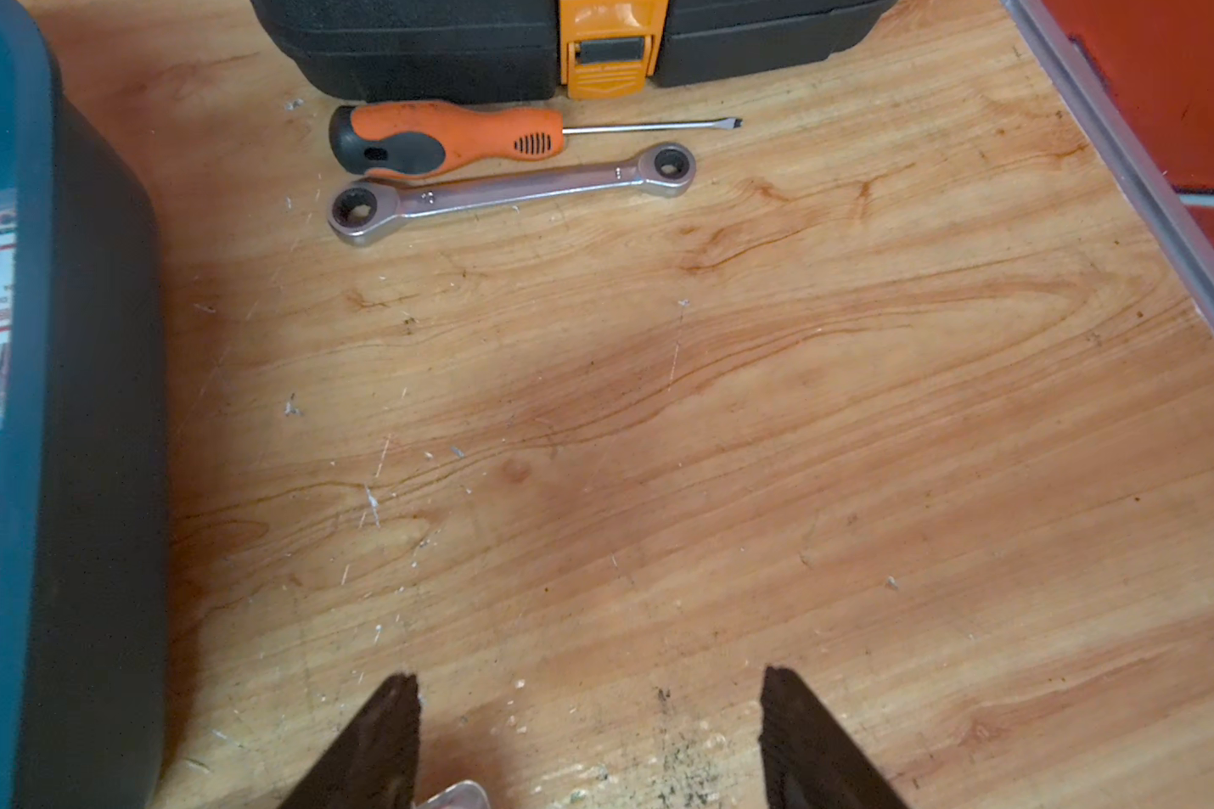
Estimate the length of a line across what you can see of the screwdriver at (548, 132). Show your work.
Physical size ~ 15.8 cm
Edge pixels: (330, 143), (740, 124)
Apparent size = sqrt((740 - 330)**2 + (143 - 124)**2) = 410 px
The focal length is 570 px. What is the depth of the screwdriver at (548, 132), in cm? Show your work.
Distance from the camera = focal length * physical size / apparent size = 570 * 15.8 / 410 = 22.0 cm
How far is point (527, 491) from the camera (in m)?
0.190
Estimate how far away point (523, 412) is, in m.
0.198
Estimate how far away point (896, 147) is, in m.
0.235
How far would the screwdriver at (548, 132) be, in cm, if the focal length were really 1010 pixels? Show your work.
Distance from the camera = focal length * physical size / apparent size = 1010 * 15.8 / 410 = 38.9 cm
